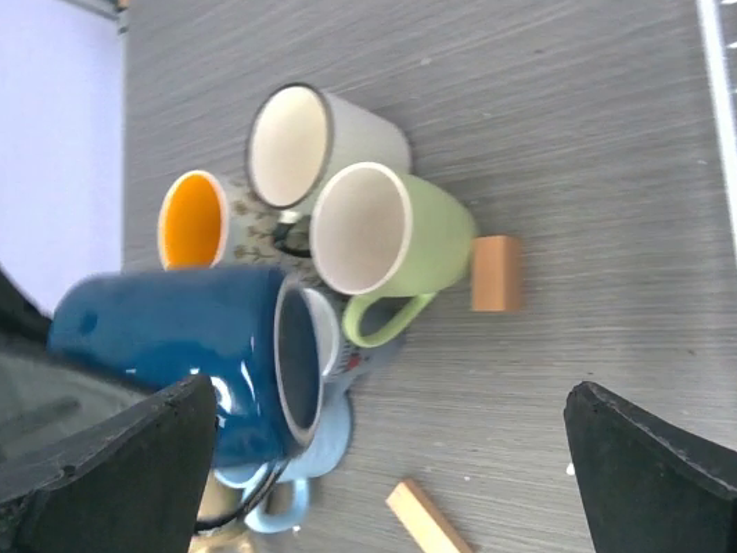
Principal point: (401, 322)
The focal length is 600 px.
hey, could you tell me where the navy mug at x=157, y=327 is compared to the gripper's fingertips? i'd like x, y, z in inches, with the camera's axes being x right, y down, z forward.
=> (-3.3, -0.6, 2.5)
